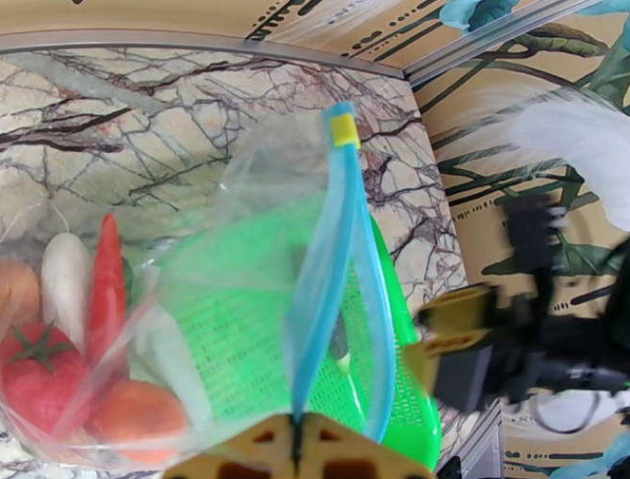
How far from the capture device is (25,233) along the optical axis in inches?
11.03

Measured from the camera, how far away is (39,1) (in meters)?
0.262

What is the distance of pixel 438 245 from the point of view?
69.3 cm

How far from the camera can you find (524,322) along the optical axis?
0.794 feet

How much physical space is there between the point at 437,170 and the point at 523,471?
784mm

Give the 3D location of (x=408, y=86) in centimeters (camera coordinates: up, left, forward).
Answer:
(31.6, -19.4, 76.6)

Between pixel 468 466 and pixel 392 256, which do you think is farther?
pixel 468 466

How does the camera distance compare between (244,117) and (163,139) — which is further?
(244,117)

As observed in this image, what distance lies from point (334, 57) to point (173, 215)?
40.5 centimetres

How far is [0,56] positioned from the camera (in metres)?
0.272

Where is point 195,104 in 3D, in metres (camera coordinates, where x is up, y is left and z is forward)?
(0.155, 0.137, 0.425)

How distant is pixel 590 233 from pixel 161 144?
719 millimetres

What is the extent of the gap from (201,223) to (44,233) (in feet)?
0.543

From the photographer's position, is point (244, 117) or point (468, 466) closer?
point (244, 117)

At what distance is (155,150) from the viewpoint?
1.252 feet

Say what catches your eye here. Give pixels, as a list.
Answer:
- light blue zipper (323, 268)
- zip-top bag (226, 239)

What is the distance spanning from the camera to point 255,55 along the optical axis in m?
0.501

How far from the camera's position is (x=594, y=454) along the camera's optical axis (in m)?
0.631
